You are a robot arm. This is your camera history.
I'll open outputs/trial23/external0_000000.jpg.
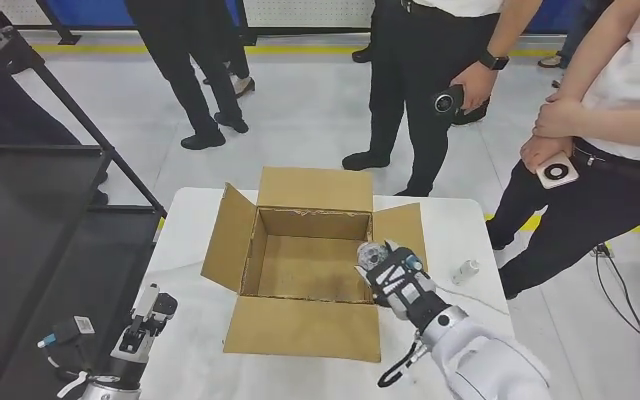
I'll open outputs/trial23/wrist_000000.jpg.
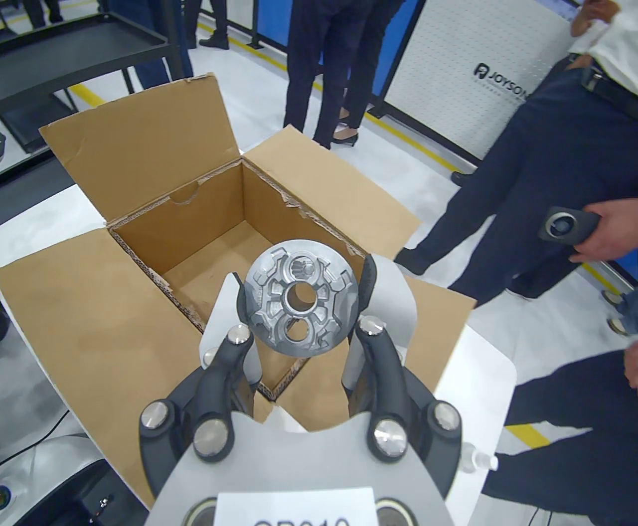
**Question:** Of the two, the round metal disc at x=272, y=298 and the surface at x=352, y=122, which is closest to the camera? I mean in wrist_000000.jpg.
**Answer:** round metal disc at x=272, y=298

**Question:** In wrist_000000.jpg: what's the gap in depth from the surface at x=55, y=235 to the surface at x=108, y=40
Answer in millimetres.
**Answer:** 121

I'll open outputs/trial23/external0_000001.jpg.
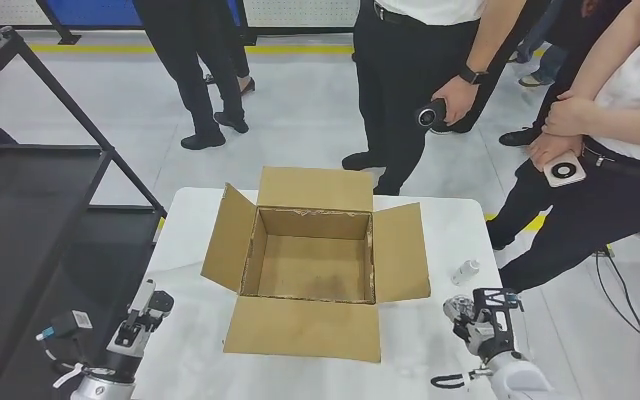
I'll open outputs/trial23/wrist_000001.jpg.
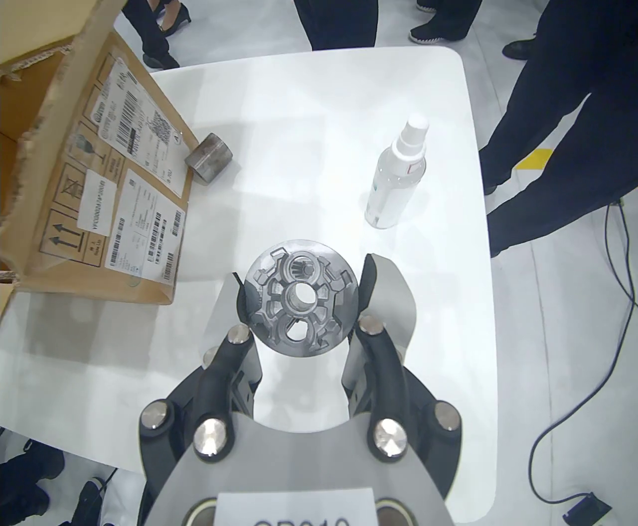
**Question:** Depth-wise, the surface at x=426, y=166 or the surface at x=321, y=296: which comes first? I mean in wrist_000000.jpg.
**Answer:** surface at x=321, y=296

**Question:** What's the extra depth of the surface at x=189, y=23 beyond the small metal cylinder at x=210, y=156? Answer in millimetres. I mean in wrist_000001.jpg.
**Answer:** 1063

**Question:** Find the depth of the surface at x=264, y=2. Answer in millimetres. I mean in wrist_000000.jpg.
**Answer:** 2015

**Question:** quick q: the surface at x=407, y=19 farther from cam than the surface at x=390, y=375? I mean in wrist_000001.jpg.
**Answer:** Yep

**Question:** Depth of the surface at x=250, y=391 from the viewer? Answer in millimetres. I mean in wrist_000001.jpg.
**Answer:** 85

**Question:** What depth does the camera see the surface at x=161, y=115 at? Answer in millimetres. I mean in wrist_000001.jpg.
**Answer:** 253

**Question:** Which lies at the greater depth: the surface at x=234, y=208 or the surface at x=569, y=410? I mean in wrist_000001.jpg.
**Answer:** surface at x=569, y=410

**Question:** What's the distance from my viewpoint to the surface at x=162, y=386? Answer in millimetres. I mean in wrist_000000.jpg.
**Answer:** 206

